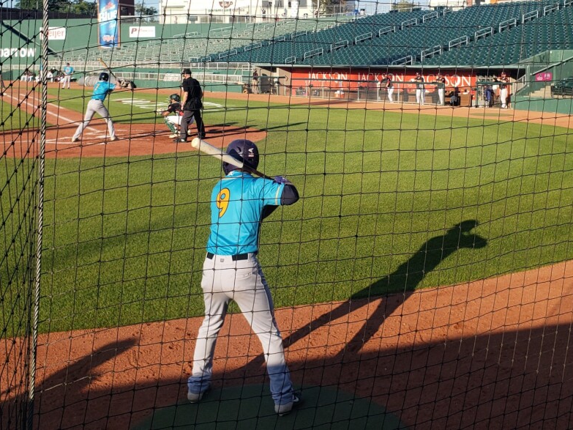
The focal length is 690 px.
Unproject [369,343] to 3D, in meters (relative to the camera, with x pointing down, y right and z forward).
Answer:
(1.06, 0.69, 5.72)

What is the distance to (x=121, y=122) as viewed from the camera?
20764 millimetres

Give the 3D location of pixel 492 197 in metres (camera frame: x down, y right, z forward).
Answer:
(-0.25, 2.98, 9.95)

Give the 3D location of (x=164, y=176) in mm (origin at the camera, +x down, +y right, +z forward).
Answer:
(-677, -2134, 12075)

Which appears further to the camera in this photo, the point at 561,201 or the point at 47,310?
the point at 561,201

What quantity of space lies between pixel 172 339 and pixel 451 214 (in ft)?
16.8

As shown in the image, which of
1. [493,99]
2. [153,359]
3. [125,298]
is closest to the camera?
[153,359]

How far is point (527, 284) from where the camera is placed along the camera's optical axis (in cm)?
711

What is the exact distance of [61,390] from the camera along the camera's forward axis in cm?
484

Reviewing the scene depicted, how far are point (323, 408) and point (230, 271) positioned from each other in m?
1.17

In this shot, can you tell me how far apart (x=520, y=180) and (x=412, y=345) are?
736 centimetres

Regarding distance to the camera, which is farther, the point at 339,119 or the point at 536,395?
the point at 339,119

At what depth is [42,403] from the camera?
4.68 meters

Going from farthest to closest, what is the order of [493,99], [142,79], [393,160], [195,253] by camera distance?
[142,79] → [493,99] → [393,160] → [195,253]

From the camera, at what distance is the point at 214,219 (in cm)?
460

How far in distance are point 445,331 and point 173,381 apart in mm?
2395

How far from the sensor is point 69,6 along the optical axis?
15.1 ft

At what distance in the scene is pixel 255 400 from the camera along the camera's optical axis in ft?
15.8

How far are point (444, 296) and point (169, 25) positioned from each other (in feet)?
135

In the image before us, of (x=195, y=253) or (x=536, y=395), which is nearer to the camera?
(x=536, y=395)

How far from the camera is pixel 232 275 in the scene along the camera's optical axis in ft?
14.6

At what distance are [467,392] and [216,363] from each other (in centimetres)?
188

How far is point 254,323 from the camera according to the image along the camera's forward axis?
14.9 ft
